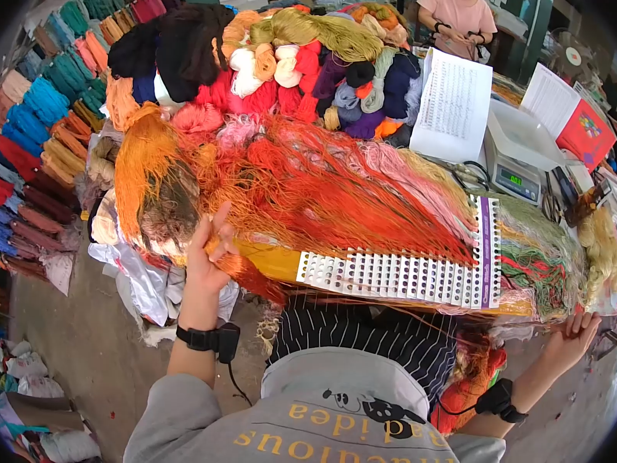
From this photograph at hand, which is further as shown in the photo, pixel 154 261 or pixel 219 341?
pixel 154 261

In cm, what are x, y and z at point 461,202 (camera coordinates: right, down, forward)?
(33.0, -6.3, 43.4)

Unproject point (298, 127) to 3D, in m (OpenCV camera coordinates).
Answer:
(-0.021, -0.241, 0.515)

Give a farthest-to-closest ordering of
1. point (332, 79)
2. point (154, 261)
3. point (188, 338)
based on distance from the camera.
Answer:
point (154, 261) → point (332, 79) → point (188, 338)

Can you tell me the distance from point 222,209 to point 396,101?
445mm

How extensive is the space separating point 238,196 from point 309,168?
0.559ft

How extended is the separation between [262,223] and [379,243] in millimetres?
257

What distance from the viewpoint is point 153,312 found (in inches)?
33.25

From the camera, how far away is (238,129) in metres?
0.530

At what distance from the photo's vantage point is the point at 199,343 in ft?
1.063

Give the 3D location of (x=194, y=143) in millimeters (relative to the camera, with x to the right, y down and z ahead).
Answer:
(-286, -223, 518)

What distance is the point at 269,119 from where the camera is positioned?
0.524m

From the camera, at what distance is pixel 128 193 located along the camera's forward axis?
1.460ft

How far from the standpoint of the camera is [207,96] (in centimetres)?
49.5

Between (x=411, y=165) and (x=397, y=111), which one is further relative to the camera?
(x=411, y=165)

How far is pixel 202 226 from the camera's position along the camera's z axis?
0.360m

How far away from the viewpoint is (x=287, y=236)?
1.663 ft

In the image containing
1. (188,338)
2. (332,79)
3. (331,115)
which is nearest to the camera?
(188,338)

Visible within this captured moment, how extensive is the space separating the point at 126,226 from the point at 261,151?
0.401m

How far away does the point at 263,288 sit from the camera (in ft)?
1.725

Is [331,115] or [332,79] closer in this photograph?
[332,79]

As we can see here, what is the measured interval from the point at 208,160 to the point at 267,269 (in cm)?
30.2

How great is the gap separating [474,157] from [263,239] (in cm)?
61.0
